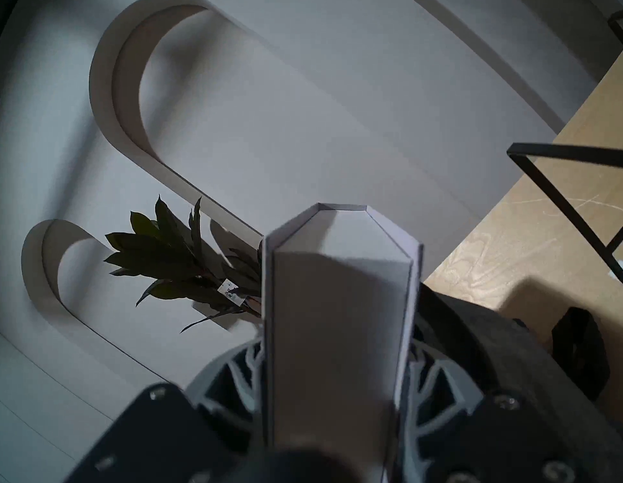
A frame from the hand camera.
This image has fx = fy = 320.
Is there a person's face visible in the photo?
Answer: No, there isn't one.
If I drew a straight line from the spot near [338, 333] to point [493, 7], how long would it be? Roughly is fine. Reply in plain English.
Answer: About 1.8 m, straight-line.
From where this photo was taken, how far away is the spot near [338, 333]? Roughly is fine. Reply in plain English.
Answer: 0.1 m or so.
Point [493, 7] is how far from the camera? Roughly is fine. Reply in plain English.
Answer: The camera is 1.3 m from point [493, 7].
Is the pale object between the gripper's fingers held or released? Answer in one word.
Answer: Held
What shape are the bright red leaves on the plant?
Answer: The plant's leaves are green rather than bright red, and they are long and pointed.
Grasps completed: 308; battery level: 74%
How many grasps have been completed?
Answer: A total of 308 grasps have been completed.
